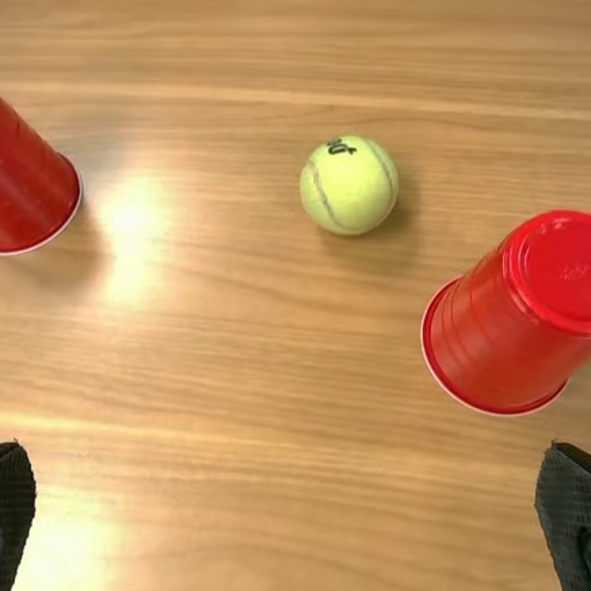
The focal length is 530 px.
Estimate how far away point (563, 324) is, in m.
0.231
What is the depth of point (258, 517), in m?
0.308
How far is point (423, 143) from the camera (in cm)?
40.3
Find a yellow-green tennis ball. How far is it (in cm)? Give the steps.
Pixel: (350, 186)
Opposite edges: (300, 185), (397, 185)
Apparent span = 397 - 300 = 97 px
Actual span ≈ 6.2 cm
Distance from the camera = focal length × actual span / apparent span = 530 × 6.2 / 97 = 33.9 cm
